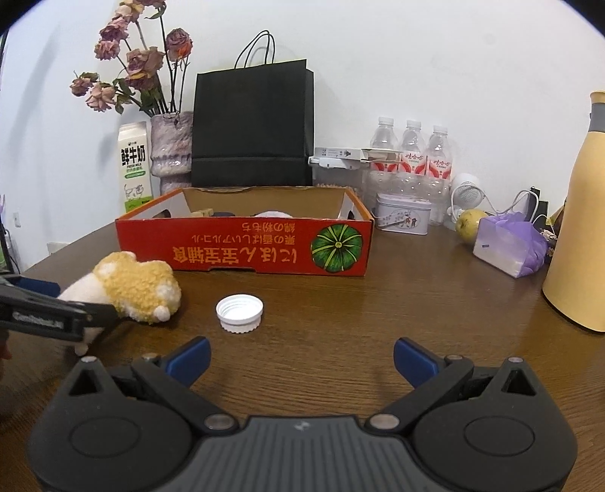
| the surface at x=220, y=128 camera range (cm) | 50.6 |
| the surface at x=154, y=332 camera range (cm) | 22.3 |
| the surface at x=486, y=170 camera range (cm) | 53.2 |
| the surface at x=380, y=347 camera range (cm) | 22.1 |
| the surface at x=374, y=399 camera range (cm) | 17.2 |
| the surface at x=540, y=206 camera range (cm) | 48.2 |
